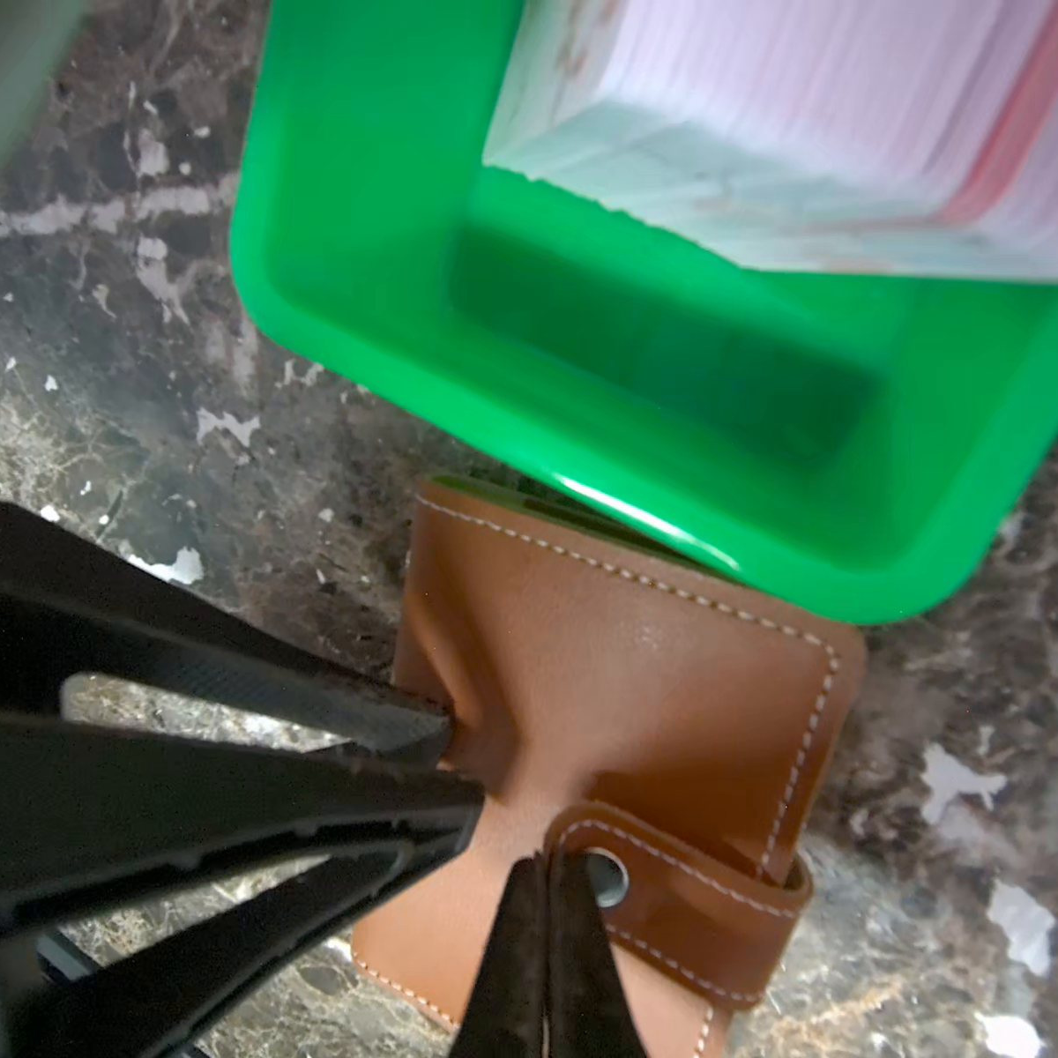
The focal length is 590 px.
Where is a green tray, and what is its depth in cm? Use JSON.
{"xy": [815, 428], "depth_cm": 9.4}
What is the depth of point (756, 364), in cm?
9.6
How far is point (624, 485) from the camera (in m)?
0.067
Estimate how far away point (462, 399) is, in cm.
7.3
